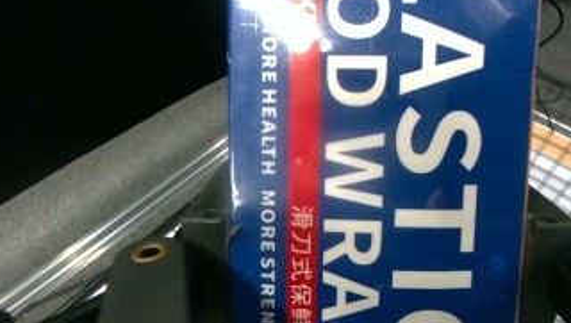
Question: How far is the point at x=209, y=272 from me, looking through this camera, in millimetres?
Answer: 66 mm

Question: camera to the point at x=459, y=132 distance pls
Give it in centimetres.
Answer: 5.6 cm

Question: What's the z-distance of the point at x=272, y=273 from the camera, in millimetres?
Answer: 62 mm

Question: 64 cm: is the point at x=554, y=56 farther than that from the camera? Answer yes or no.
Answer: yes

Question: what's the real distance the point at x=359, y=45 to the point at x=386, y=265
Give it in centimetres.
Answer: 3.4 cm

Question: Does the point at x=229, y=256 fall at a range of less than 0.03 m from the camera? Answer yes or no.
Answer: no

